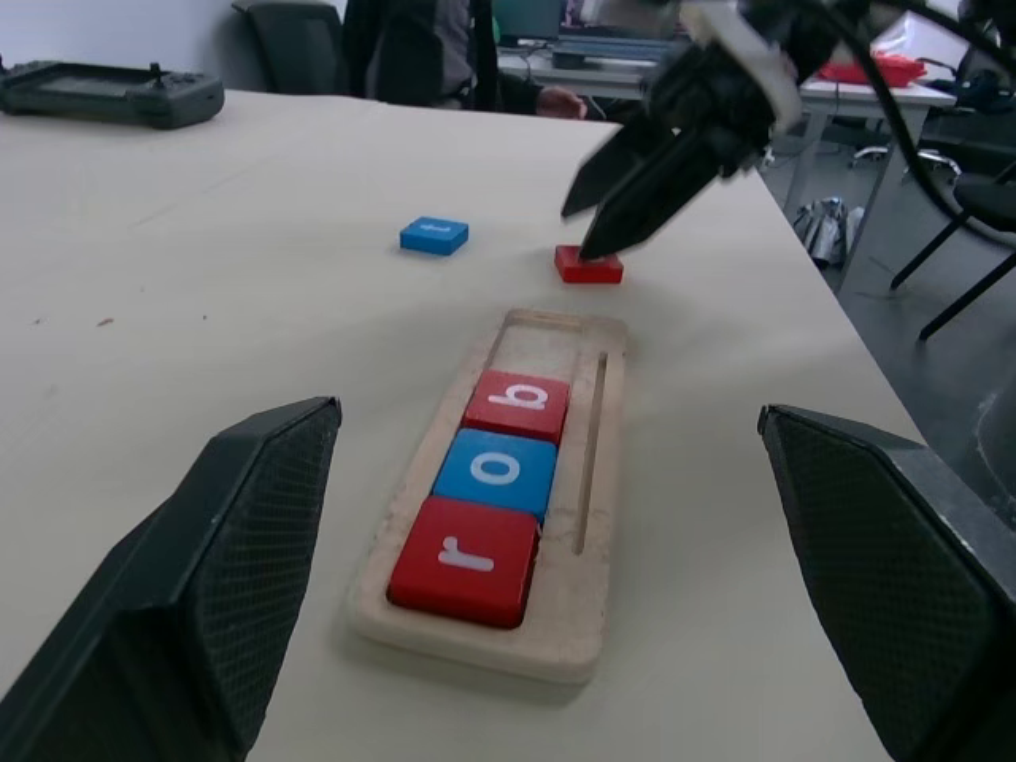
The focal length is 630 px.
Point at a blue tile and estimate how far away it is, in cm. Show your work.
Position in the image: (496, 469)
Edges: (447, 457), (551, 484)
Size in the image = sqrt((551 - 447)**2 + (484 - 457)**2) = 107 px
True size ~ 3.3 cm
Distance = focal length * true size / size in the image = 630 * 3.3 / 107 = 19.4 cm
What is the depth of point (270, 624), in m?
0.074
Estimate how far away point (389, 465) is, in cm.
20.4
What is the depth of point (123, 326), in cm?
27.3
